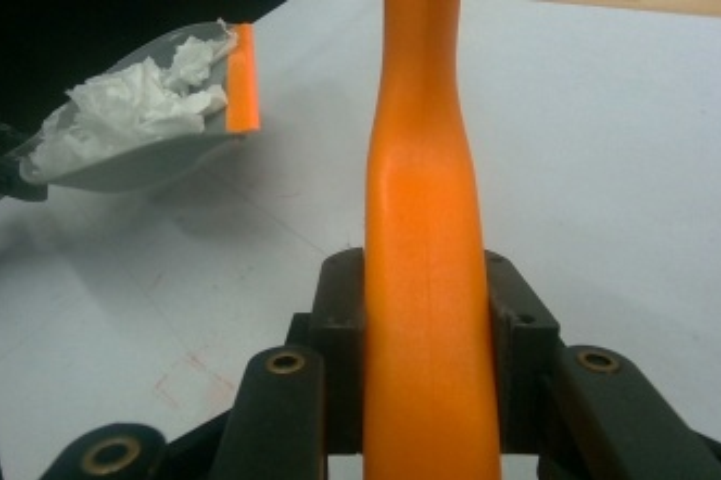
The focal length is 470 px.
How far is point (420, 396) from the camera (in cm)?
7.7
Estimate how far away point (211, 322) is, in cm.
26.6
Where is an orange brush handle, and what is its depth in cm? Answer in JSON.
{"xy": [431, 444], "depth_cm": 7.5}
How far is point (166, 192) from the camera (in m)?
0.37
